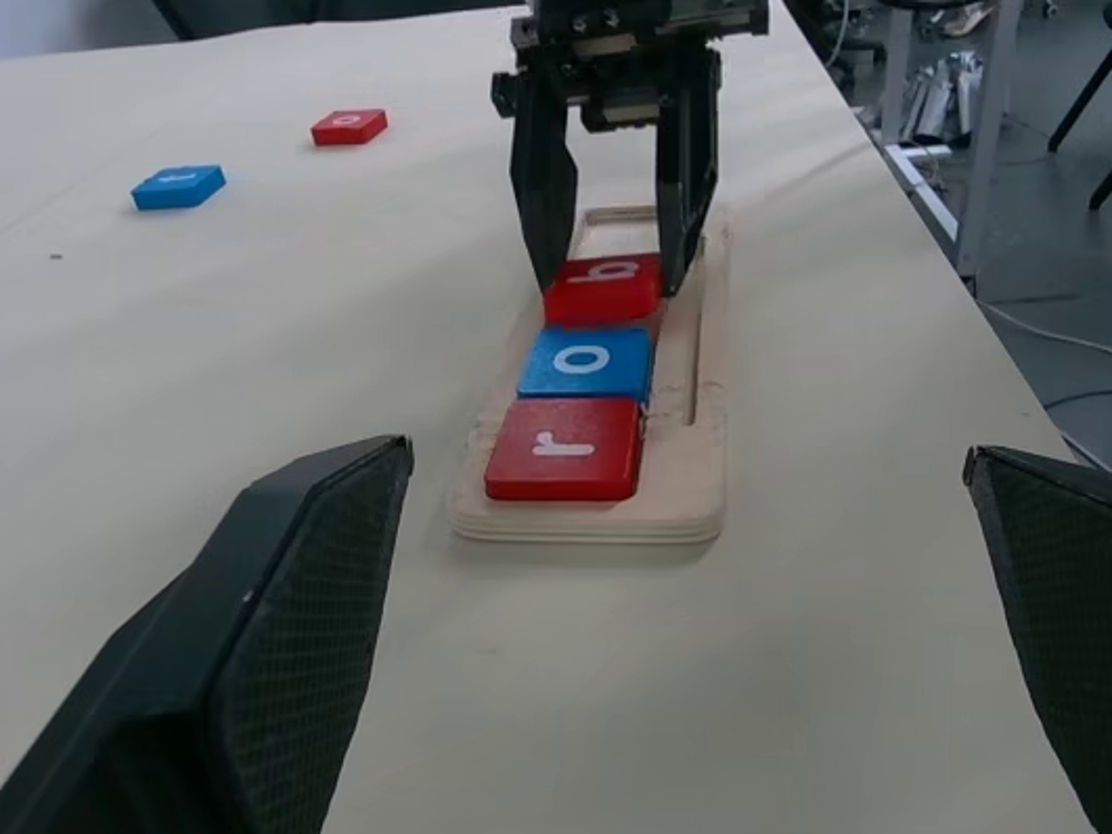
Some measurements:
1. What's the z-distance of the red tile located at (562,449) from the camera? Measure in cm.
18.2
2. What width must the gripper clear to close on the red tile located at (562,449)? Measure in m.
0.032
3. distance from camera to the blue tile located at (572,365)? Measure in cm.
20.8
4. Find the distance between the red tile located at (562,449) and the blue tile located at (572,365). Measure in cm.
3.4
